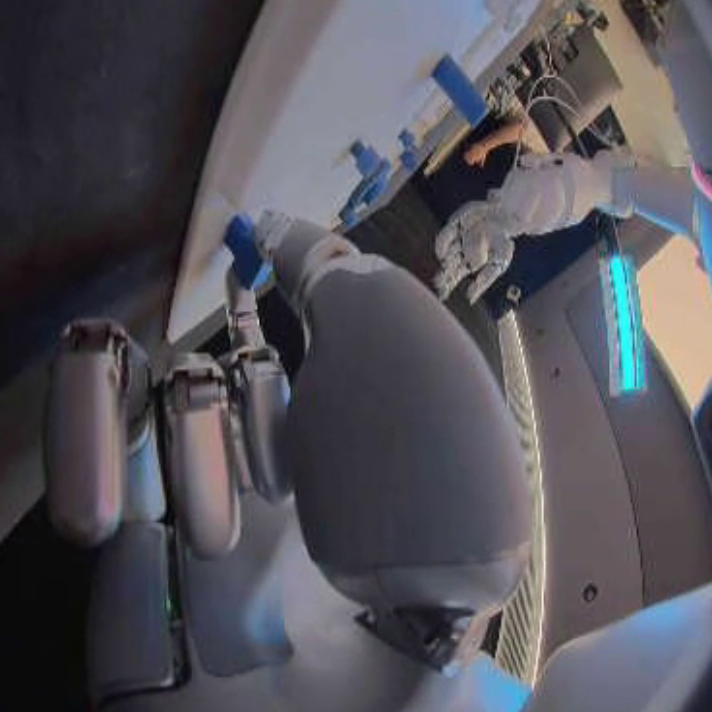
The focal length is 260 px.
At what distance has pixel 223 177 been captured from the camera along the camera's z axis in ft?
0.236

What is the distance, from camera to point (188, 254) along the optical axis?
0.093 m

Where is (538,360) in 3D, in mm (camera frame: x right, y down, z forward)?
(1501, 58, 1886)

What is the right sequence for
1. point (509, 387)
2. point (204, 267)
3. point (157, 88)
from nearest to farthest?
1. point (157, 88)
2. point (204, 267)
3. point (509, 387)

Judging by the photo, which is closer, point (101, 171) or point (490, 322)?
point (101, 171)

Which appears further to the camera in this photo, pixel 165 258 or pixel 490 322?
pixel 490 322

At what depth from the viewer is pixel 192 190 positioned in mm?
76

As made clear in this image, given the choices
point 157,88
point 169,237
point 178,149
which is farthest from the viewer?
point 169,237

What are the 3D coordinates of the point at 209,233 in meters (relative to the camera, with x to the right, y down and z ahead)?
(-0.061, -0.042, 0.094)

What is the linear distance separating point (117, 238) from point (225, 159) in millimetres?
44

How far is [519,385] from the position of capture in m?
1.901

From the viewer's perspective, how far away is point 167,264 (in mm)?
97

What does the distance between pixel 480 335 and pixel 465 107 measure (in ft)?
6.703

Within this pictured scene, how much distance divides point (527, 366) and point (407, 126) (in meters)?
2.230

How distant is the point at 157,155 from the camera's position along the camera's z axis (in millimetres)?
52

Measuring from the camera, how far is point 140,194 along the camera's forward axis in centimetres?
5.6

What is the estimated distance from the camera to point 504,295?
245.8cm

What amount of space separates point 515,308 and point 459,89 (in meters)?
2.857

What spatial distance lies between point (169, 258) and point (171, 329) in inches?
2.58

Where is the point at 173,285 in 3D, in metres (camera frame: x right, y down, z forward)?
(-0.098, -0.030, 0.115)

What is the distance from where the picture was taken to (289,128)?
0.074 metres
